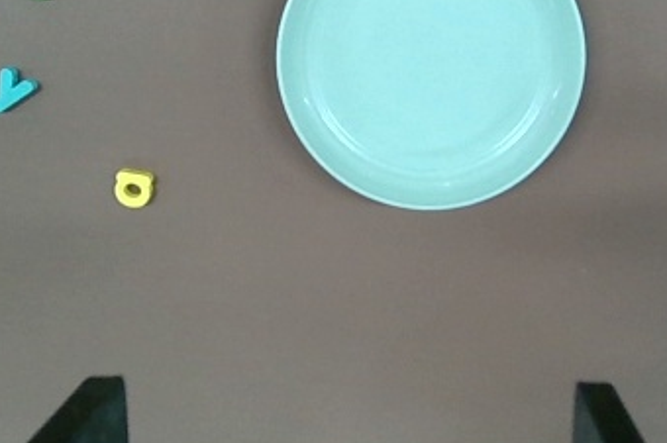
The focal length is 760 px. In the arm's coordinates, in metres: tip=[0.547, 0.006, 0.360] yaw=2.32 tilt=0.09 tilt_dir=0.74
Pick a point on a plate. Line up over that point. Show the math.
Plate: pixel (430, 46)
Going straight down, the gripper lands at: (385, 100)
Gap right in the picture ≈ 0.031 m
Gap up in the picture ≈ 0.036 m
Picture right, in the arm's axes = (cos(yaw), sin(yaw)) = (cos(2.32), sin(2.32)) = (-0.681, 0.732)
Picture up, in the arm's axes = (-sin(yaw), cos(yaw)) = (-0.732, -0.681)
Move = gap right × picture right + gap up × picture up = 0.031 × (-0.681, 0.732) + 0.036 × (-0.732, -0.681) = (-0.047, -0.002) m
Goal = tip + move = (0.547, 0.006) + (-0.047, -0.002) = (0.500, 0.004) m
Length of the move = √((-0.047)² + (-0.002)²) = 0.047 m
Lined up already (within 0.02 m)? 0.047 ≥ 0.02, so no
